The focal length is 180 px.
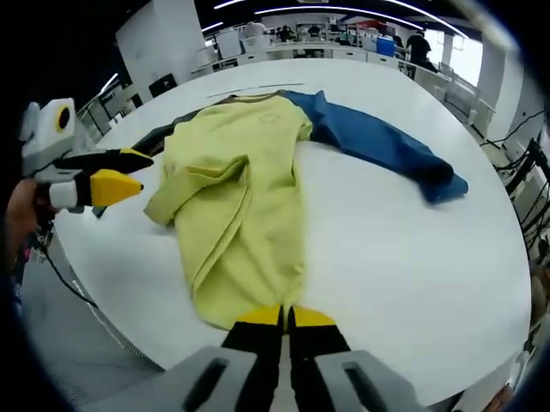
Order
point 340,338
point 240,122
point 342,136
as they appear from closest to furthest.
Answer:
1. point 340,338
2. point 342,136
3. point 240,122

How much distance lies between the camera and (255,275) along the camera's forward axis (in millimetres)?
128

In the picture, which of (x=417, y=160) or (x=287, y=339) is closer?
(x=287, y=339)

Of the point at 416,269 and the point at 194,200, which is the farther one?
the point at 194,200

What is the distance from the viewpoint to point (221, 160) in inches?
7.70

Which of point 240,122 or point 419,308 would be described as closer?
point 419,308

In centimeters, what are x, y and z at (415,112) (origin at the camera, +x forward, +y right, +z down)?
(26.2, 29.2, -24.0)

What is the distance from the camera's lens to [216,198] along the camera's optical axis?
167mm

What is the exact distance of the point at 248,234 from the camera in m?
0.144

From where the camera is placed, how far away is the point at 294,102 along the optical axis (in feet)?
0.924

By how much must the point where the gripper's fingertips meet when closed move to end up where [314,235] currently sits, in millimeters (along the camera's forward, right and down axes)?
(20, 15, -43)

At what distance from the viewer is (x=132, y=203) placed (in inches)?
8.32

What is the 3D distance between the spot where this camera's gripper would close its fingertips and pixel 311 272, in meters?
0.020

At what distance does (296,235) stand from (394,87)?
0.577 meters

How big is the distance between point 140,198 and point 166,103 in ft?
2.265

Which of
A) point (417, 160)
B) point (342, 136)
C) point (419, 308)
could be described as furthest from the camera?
point (342, 136)

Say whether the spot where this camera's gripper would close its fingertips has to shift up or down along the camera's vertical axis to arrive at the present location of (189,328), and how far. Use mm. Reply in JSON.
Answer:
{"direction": "down", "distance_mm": 34}

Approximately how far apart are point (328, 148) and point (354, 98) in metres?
0.212

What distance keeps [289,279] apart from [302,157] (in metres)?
0.140

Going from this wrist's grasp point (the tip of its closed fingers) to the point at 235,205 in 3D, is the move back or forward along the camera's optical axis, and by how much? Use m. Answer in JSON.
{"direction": "forward", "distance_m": 0.032}

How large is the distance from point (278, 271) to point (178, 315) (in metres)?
0.099

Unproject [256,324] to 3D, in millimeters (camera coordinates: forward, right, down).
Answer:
(82, -14, 54)

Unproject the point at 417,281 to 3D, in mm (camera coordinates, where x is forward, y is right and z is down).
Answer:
(112, 111, 50)

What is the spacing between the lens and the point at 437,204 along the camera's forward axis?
0.476ft

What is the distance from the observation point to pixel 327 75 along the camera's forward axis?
1.364 ft

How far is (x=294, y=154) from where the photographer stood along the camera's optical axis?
205mm

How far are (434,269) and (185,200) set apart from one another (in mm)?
247
